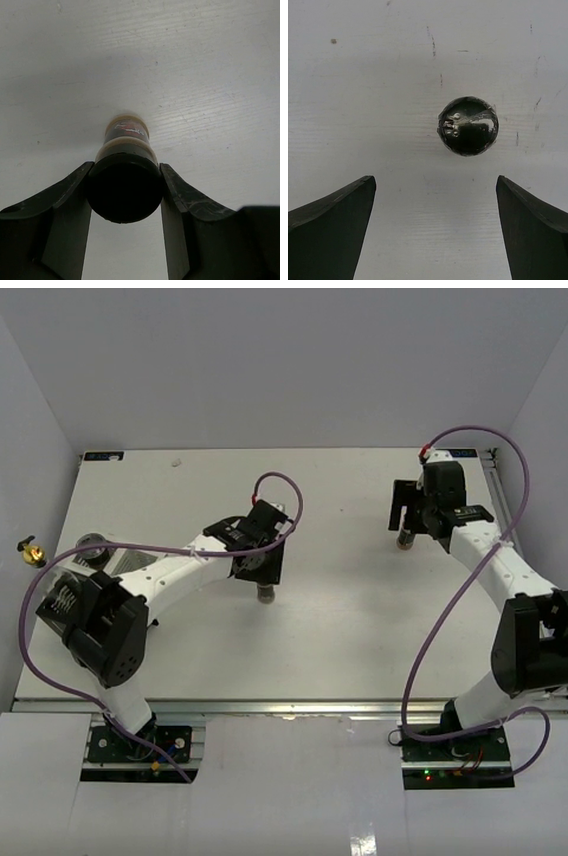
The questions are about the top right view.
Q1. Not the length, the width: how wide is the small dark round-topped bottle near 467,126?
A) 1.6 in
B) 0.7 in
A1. A) 1.6 in

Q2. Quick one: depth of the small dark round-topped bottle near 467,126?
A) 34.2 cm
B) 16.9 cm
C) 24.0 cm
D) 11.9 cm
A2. B) 16.9 cm

